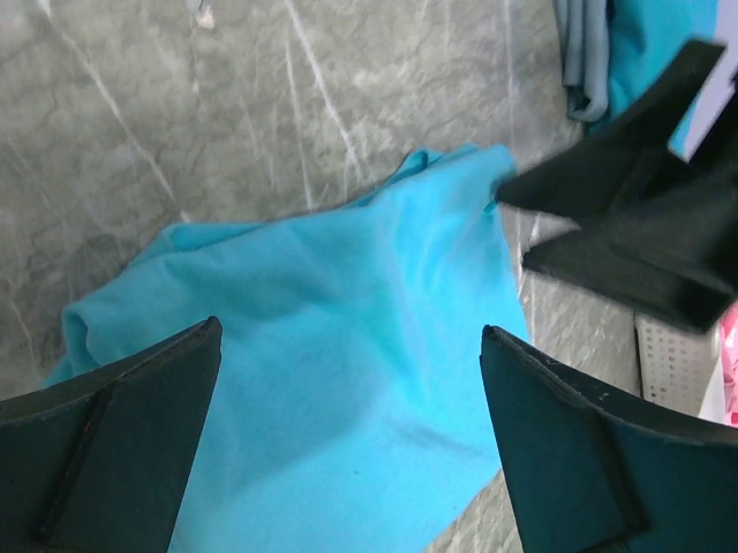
<question>Please identify which of the point at x=21, y=417 and the point at x=449, y=520 is nearest the camera. Reply in plain English.</question>
<answer>It looks like the point at x=21, y=417 is nearer.</answer>
<question>From where this photo was taken, how far away is the point at x=551, y=177? (in cm) Reply in plain English.</question>
<answer>Its depth is about 24.1 cm.</answer>
<question>Estimate the true distance between the point at x=476, y=63 and the point at x=639, y=195. (in cm) Reply in plain English.</question>
<answer>That's roughly 14.8 cm.</answer>
